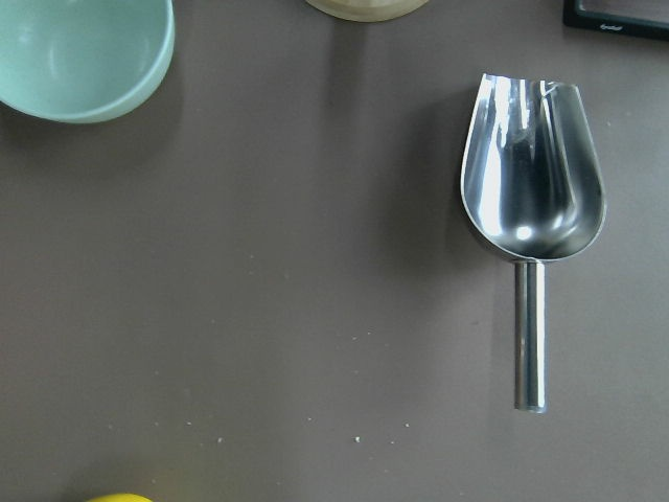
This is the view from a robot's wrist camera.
- estimated 3D distance, the point at (556, 50) to the point at (283, 471): 0.372 metres
- depth reading for the point at (352, 417): 0.345 metres
- depth of the point at (556, 50): 0.370 metres
